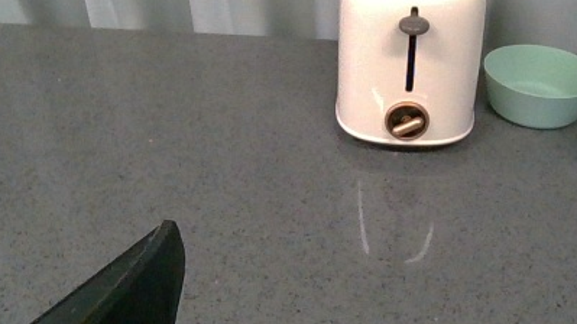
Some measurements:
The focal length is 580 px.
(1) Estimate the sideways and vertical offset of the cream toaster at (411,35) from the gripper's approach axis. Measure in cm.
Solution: Right: 3.7cm, down: 10.5cm
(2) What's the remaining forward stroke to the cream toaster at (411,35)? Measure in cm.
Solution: 36.9cm
